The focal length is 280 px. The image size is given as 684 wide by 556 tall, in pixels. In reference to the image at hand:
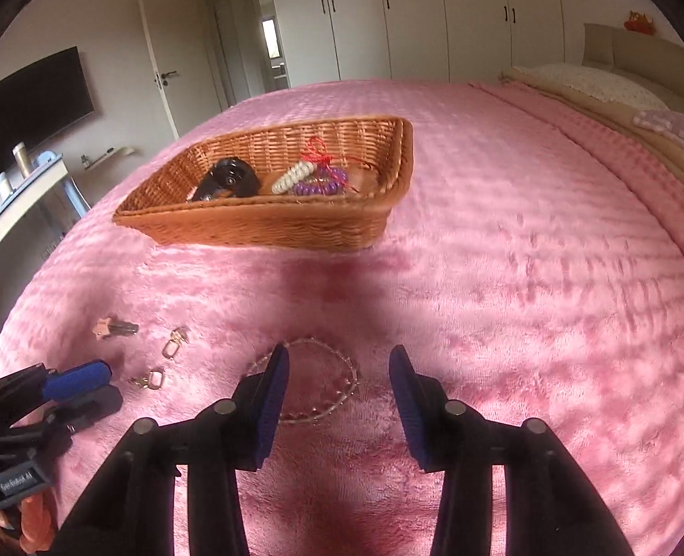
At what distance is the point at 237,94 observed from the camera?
10.277ft

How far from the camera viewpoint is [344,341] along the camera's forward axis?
0.159 metres

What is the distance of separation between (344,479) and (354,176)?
0.890 feet

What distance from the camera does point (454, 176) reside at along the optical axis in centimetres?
28.8

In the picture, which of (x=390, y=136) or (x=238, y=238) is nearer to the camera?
(x=238, y=238)

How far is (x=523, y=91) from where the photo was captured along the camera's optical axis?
77.2 cm

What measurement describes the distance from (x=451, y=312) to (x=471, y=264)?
4.9 centimetres

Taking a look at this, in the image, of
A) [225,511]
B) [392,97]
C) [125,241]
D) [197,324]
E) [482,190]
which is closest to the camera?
[225,511]

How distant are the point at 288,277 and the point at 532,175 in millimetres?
328

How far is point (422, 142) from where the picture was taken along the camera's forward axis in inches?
14.46

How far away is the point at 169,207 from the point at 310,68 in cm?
197.7

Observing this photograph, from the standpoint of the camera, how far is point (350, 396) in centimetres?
13.5

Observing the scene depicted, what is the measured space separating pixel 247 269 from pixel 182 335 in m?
0.073

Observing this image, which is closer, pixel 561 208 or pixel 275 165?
pixel 561 208

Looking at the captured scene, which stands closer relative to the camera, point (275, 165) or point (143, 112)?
point (275, 165)

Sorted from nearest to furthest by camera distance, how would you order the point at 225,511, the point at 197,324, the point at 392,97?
1. the point at 225,511
2. the point at 197,324
3. the point at 392,97

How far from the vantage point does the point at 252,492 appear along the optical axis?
0.100 meters

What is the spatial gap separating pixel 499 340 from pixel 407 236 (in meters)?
0.110

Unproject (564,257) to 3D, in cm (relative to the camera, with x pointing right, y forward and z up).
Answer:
(18.7, 18.3, 1.9)

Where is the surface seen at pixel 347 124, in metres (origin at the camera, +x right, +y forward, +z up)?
(0.006, 0.284, 0.173)

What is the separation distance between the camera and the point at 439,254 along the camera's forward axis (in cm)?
20.1

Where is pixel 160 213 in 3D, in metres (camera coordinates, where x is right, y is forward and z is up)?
(-0.145, 0.189, 0.053)

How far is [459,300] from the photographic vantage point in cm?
16.9
